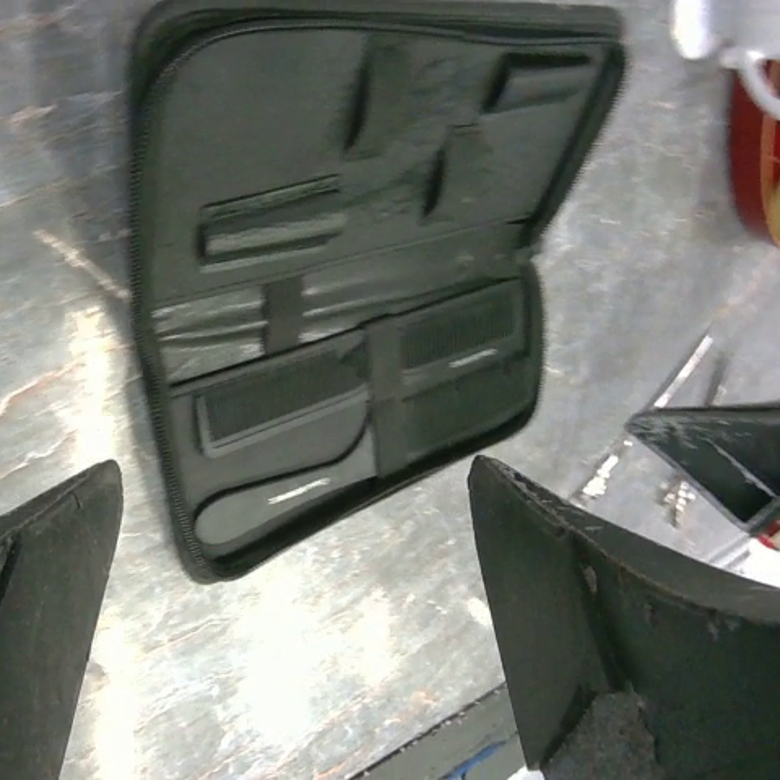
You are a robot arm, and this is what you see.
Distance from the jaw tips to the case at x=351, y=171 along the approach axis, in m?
The case at x=351, y=171: 0.126 meters.
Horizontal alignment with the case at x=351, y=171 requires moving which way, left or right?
From what I can see, right.
